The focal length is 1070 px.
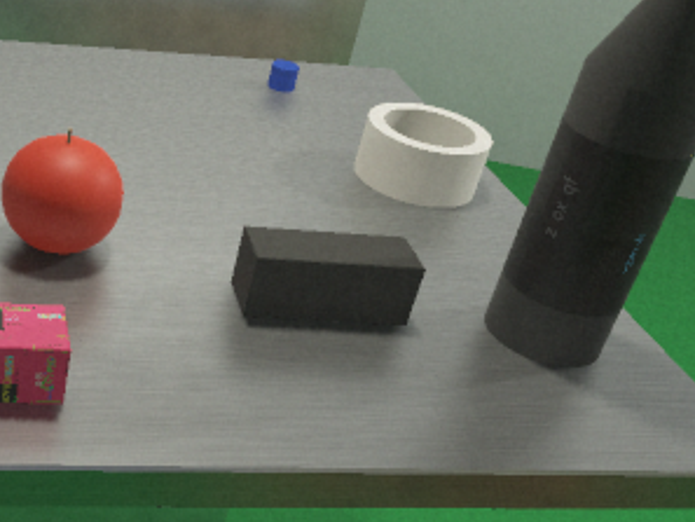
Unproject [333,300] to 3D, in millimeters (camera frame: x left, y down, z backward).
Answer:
(11, 26, -716)

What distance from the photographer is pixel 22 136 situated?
0.85 meters

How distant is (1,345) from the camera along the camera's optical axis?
1.788 ft

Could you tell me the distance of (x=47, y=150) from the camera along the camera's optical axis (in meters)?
0.68

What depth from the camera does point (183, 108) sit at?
3.217 ft

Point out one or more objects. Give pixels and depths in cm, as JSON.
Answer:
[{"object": "block", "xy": [326, 277], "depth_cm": 70.5}]

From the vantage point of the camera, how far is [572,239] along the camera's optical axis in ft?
2.32

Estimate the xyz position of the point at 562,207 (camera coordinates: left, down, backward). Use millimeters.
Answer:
(-125, -32, -705)

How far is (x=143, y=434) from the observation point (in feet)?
1.89

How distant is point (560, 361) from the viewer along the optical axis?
74.6cm

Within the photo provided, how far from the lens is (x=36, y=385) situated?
56.4 cm
